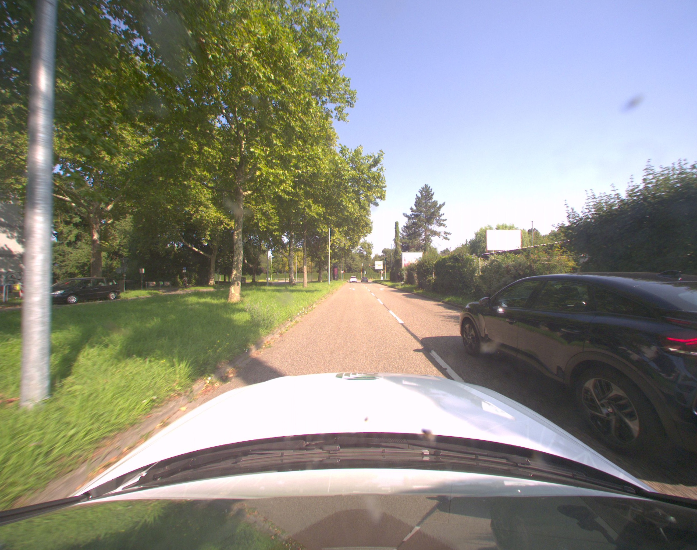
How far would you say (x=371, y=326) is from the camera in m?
7.86

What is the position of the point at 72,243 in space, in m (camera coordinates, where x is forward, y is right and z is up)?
(46.57, -50.20, 5.21)

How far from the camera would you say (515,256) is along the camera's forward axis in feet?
32.5

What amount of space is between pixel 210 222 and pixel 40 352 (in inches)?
1273

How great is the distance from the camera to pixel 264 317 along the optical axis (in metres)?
6.14

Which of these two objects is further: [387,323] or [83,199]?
[387,323]

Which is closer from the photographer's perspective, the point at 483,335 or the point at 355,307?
the point at 483,335

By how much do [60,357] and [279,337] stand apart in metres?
3.73

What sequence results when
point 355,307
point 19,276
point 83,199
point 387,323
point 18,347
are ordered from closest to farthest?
point 18,347 → point 83,199 → point 387,323 → point 355,307 → point 19,276

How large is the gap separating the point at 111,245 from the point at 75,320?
868 inches

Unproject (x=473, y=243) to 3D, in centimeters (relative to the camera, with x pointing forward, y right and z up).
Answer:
(4832, 2234, 555)

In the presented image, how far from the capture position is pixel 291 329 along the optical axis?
7.61 metres

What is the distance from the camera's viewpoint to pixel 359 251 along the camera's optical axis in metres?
70.1

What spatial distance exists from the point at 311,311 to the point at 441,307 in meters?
6.19

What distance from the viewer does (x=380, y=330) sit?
729 centimetres

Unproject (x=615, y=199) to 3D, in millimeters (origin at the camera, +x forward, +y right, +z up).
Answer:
(6485, 6517, 1829)

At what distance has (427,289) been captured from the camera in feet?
70.2

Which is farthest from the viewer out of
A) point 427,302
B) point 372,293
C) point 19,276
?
point 19,276

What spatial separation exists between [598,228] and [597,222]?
0.20 meters

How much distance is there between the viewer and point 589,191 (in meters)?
6.68

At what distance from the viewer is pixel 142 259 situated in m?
40.4

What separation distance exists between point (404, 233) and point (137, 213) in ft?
153

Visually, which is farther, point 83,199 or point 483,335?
point 83,199
